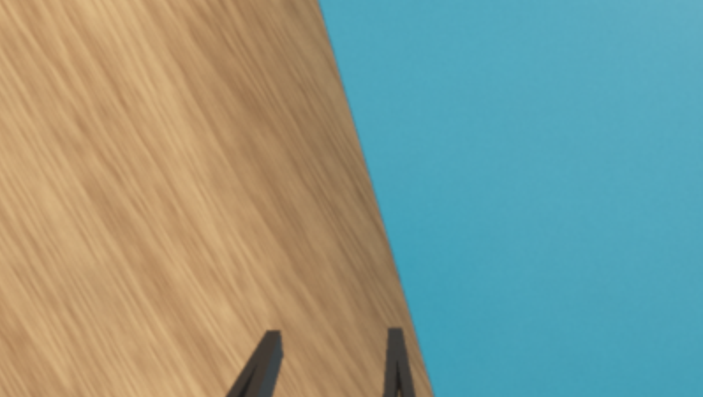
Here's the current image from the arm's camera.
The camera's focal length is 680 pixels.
1. Of pixel (x=291, y=71) and the box at (x=672, y=150), which lies nearer to the camera?
The box at (x=672, y=150)
2. How far back from the lens is pixel (x=57, y=196) in inches?
Roughly 12.1 in
3. Determine the distance from pixel (x=57, y=196) to the box at (x=672, y=150). Answer in inches.
Roughly 9.9 in
4. What's the camera depth reading for pixel (x=236, y=221) in inches?
Roughly 11.9 in
5. Please determine whether pixel (x=277, y=41) is closer to the camera than pixel (x=402, y=13). Answer yes or no.
No
